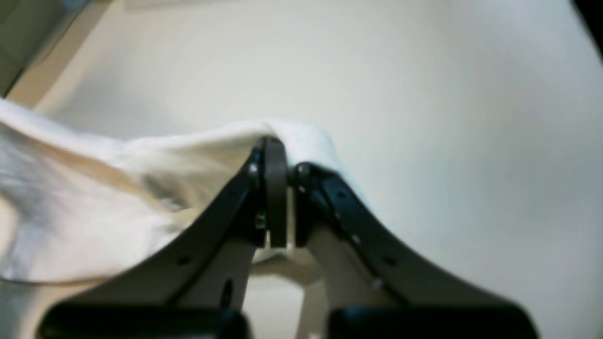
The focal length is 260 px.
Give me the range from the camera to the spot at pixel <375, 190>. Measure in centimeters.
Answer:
30.7 cm.
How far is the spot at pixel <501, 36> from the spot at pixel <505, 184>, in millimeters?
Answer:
228 mm.
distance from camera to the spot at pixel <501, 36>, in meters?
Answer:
0.362 m.
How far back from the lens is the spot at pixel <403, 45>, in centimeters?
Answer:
38.4 cm.
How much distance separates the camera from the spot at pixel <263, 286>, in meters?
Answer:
0.275 m.
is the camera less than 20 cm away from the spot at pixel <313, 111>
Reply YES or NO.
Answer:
NO.
